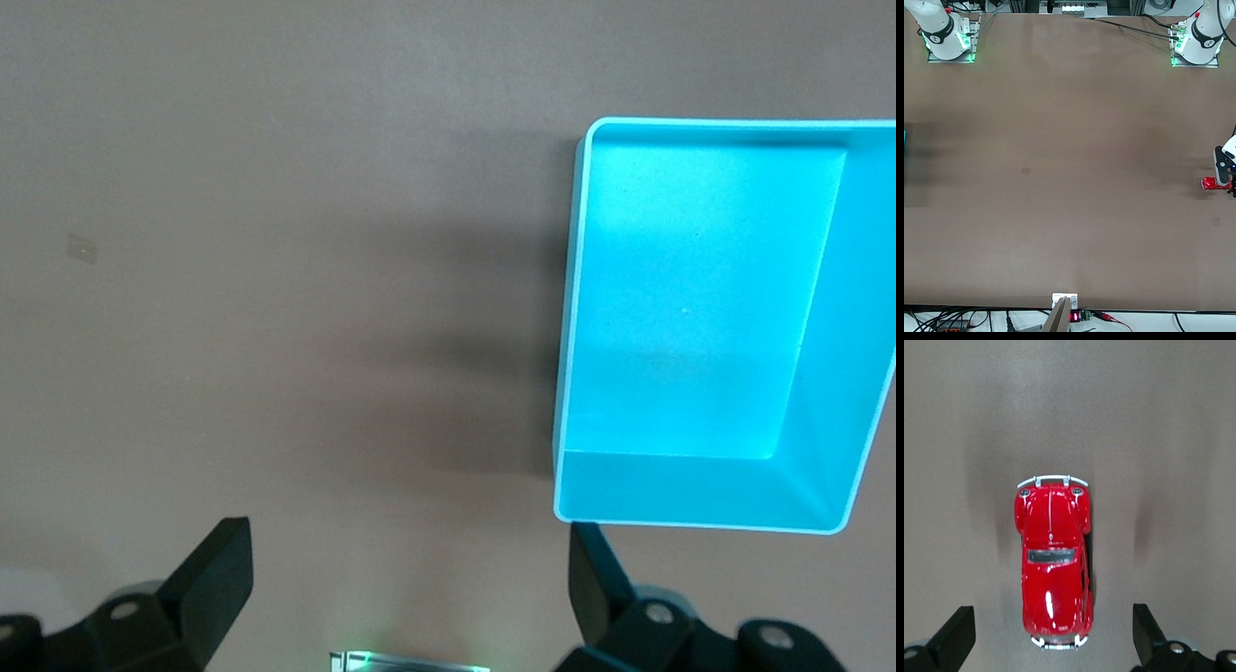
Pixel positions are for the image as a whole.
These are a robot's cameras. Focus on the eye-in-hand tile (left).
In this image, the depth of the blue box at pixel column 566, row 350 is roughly 17.3 inches.
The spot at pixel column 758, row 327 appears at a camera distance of 19.4 inches.
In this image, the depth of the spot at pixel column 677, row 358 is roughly 20.0 inches.
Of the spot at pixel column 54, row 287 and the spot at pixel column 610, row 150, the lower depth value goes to the spot at pixel column 610, row 150.
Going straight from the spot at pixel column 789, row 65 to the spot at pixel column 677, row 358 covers 10.1 inches.
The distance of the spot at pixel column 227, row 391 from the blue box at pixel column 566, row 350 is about 13.4 inches.
